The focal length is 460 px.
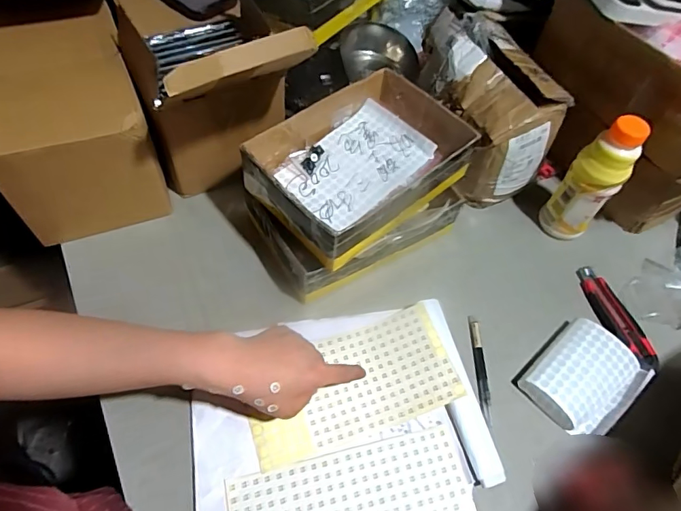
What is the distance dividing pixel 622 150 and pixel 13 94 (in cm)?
72.0

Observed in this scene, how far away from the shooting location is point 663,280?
0.64 meters

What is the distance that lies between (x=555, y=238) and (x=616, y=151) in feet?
0.52

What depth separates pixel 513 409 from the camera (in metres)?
0.54

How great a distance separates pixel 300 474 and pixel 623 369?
15.54 inches

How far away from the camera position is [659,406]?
1.850 feet

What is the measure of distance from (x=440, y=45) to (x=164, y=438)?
0.60m

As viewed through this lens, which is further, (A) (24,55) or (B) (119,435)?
(A) (24,55)

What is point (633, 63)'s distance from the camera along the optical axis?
580 millimetres

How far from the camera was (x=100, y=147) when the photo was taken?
0.52m

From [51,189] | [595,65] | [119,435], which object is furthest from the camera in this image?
[595,65]

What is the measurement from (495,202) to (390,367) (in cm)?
31.5

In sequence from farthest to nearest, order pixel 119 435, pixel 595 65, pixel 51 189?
pixel 595 65
pixel 51 189
pixel 119 435

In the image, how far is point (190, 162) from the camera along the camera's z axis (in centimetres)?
60.6

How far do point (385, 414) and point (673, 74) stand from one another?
0.52 metres

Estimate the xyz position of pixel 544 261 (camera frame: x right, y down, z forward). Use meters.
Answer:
(0.291, 0.009, 0.660)

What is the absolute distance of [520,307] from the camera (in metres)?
0.62

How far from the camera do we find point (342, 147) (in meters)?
0.62

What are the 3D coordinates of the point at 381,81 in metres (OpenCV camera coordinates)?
(0.057, -0.240, 0.639)

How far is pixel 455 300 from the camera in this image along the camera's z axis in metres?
0.62

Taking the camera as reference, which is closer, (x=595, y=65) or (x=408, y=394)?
(x=408, y=394)

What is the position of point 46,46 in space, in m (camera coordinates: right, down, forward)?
(-0.371, -0.264, 0.585)

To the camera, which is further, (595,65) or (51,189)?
(595,65)
